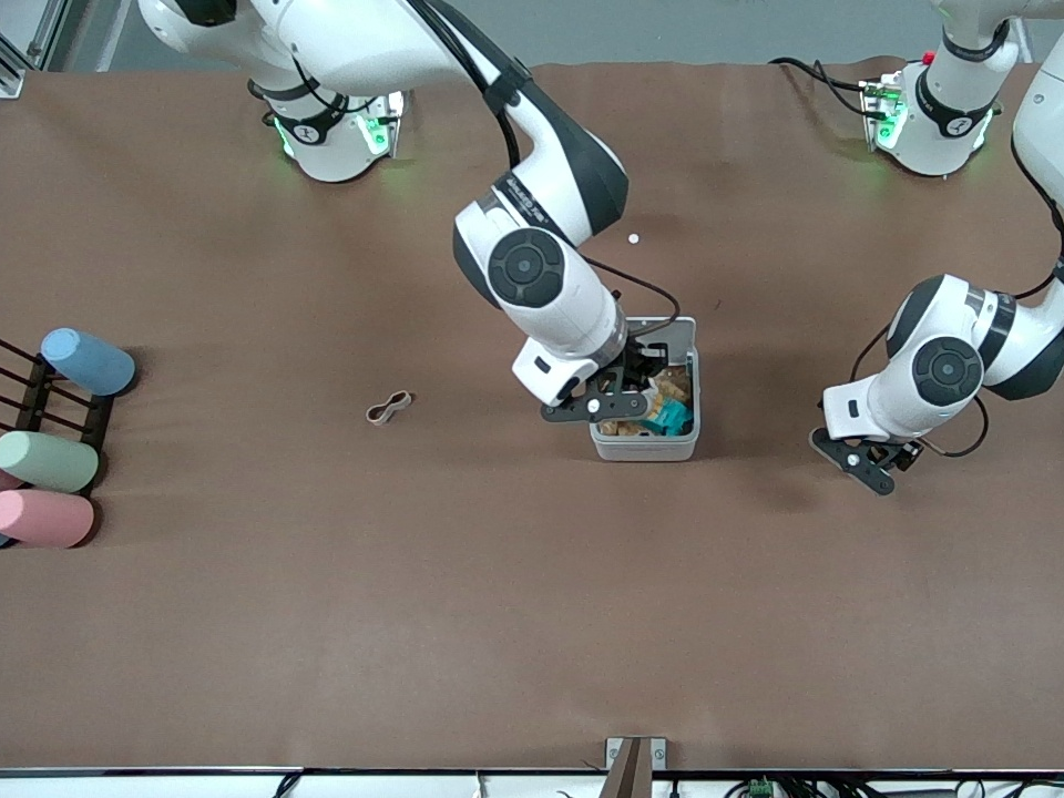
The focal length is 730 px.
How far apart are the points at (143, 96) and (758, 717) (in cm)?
152.8
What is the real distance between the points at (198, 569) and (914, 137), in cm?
132.6
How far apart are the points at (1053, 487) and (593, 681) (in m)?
0.73
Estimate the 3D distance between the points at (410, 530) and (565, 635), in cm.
27.9
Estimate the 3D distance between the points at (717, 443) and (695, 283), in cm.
28.4
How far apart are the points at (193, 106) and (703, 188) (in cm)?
96.6
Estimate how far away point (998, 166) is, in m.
1.28
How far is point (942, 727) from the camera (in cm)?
97.1
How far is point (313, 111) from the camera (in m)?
1.17
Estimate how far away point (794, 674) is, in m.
1.00
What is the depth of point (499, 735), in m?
0.98
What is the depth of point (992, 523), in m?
1.06
